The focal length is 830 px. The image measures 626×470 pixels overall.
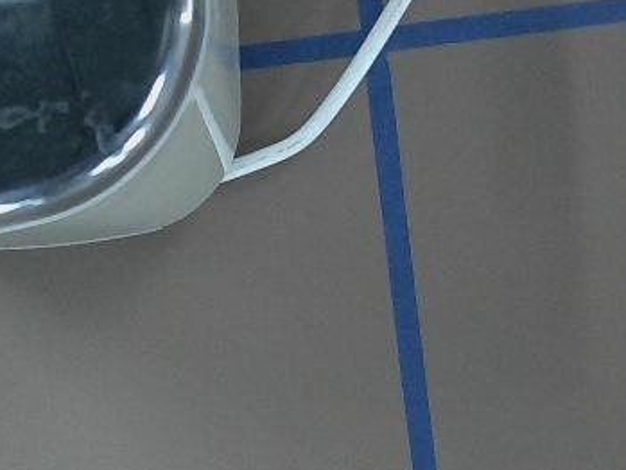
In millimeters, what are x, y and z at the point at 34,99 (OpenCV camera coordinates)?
(-53, -26, 157)

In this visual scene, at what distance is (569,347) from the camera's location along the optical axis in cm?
34.8

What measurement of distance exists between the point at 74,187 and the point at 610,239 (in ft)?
0.826

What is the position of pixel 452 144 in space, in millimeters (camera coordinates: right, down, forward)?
(57, -37, 346)

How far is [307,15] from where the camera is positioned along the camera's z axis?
1.130ft

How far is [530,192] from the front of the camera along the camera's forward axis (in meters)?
0.347

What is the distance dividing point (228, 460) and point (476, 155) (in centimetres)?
16.3

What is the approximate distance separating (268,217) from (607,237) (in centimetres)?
13.9

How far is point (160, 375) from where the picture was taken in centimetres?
34.4

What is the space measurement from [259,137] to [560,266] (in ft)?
0.442

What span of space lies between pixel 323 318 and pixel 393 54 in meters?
0.111

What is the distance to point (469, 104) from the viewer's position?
34.6 cm

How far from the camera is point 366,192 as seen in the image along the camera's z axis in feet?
1.134

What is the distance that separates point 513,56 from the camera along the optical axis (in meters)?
0.347

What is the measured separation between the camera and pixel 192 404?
1.129 feet

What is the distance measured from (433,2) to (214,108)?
147 millimetres

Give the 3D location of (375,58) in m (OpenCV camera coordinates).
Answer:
(0.025, -0.072, 0.345)

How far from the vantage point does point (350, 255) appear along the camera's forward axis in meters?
0.345
